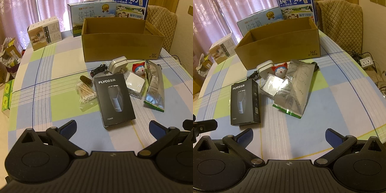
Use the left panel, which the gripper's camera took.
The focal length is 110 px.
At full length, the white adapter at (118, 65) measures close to 0.075 metres.
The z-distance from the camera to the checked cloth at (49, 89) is 0.348 metres.
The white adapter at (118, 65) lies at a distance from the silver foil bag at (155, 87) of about 0.141 metres.
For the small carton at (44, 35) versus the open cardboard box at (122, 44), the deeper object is the small carton.
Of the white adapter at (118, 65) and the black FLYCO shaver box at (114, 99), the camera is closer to the black FLYCO shaver box.
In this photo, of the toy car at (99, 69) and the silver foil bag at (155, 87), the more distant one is the toy car.
